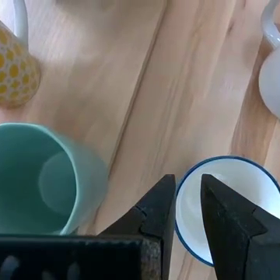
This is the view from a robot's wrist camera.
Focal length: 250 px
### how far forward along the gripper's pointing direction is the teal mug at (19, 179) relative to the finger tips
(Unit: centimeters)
Roughly 9.4 cm ahead of the tips.

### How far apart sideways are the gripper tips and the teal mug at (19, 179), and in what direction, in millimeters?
That's 138 mm left.

